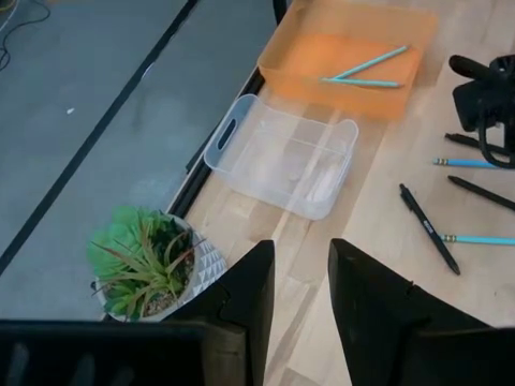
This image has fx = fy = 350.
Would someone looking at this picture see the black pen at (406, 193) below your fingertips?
no

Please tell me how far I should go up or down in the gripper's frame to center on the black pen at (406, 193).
down by 11.2 centimeters

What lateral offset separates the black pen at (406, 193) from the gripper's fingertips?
right by 18.6 centimeters

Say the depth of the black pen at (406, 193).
50.1 centimeters

